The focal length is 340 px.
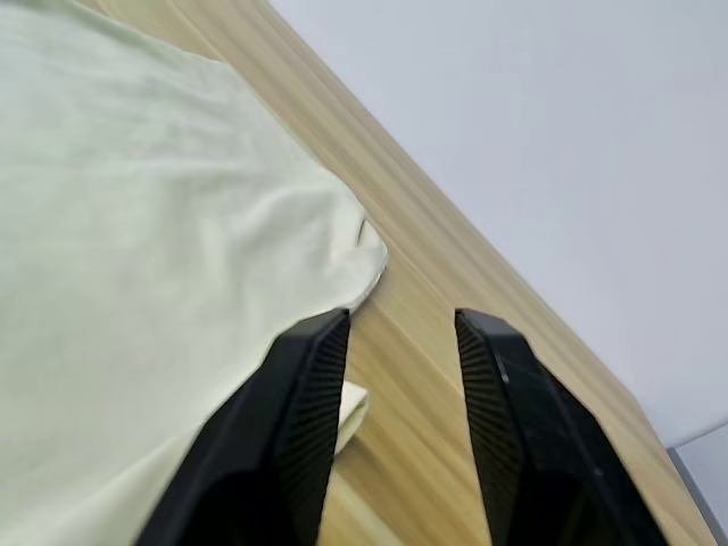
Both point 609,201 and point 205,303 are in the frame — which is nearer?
point 205,303

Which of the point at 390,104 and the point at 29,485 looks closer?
the point at 29,485

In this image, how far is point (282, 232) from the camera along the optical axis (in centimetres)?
24.8

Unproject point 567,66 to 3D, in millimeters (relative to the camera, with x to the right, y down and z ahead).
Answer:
(270, -311, 474)

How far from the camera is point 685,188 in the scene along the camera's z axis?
48.3 cm

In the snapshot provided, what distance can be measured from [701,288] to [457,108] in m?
0.460

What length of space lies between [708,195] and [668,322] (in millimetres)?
195

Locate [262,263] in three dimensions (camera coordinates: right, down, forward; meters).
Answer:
(-0.069, -0.019, 0.219)

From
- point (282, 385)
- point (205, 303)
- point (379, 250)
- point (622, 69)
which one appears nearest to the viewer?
point (282, 385)

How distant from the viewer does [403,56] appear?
541mm

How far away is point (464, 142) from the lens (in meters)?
0.562

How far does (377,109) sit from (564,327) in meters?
0.485

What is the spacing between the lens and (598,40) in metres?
0.448

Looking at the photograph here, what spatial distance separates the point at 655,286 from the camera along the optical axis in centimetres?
53.2

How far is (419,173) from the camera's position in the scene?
22.77 inches

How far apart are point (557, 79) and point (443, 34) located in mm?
177

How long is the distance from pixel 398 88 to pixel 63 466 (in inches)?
24.29

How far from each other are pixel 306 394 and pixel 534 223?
58.7 centimetres

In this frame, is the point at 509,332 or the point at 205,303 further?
the point at 205,303

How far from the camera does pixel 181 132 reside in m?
0.252

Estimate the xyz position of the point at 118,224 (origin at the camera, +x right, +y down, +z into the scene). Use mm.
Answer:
(-125, -34, 172)

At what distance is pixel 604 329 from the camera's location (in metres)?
0.577

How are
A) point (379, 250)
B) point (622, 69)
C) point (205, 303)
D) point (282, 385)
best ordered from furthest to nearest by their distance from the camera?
1. point (622, 69)
2. point (379, 250)
3. point (205, 303)
4. point (282, 385)
